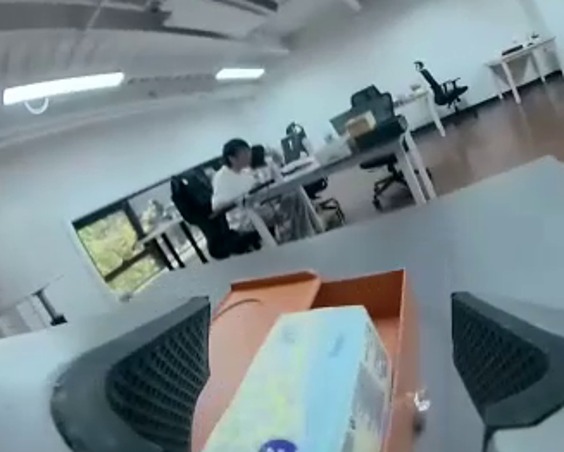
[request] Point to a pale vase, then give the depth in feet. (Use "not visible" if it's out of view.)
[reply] not visible
